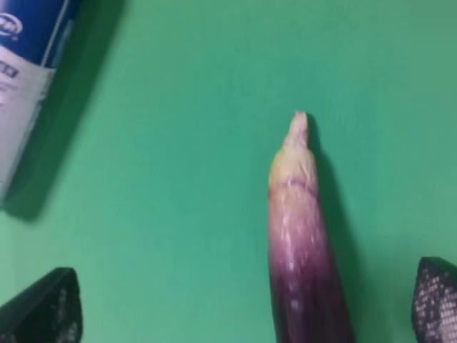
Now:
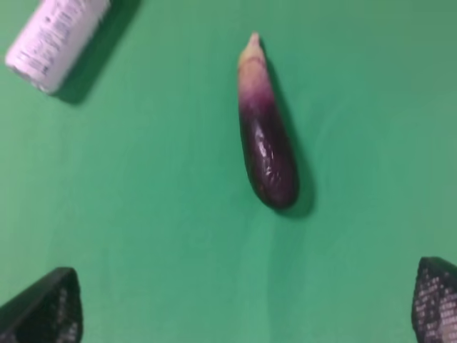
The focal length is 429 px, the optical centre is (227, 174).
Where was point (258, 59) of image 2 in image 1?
[303, 182]
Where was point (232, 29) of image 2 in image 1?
[261, 95]
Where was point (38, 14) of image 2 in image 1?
out of view
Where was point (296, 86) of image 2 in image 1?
[371, 202]
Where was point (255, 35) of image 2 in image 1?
[301, 118]
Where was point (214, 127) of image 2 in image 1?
[233, 266]
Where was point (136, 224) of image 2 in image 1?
out of view
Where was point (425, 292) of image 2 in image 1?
on the gripper
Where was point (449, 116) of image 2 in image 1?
out of view
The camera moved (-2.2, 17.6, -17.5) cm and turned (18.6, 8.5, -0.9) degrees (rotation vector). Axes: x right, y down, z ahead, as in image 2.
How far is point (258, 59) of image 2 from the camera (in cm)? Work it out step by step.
Match in image 1: (303, 182)
Lens distortion: small
Corrected for the turn = (303, 182) rotated by (-18.6, -8.5, 0.9) degrees = (239, 327)
Parallax in y = 327 - 59 = 268 px
Pixels from centre = 327 - 174 = 153 px
Depth = (focal length * move down - pixels from centre * move ahead) / parallax = (429 * 17.6 - 153 * (-17.5)) / 268 = (7550.4 - (-2677.5)) / 268 = 10227.9 / 268 = 38.2 cm
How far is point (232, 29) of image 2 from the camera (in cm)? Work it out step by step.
Match in image 1: (261, 95)
Lens distortion: small
Corrected for the turn = (261, 95) rotated by (-18.6, -8.5, 0.9) degrees = (197, 236)
Parallax in y = 236 - 29 = 207 px
Pixels from centre = 236 - 174 = 62 px
Depth = (focal length * move down - pixels from centre * move ahead) / parallax = (429 * 17.6 - 62 * (-17.5)) / 207 = (7550.4 - (-1085)) / 207 = 8635.4 / 207 = 41.7 cm
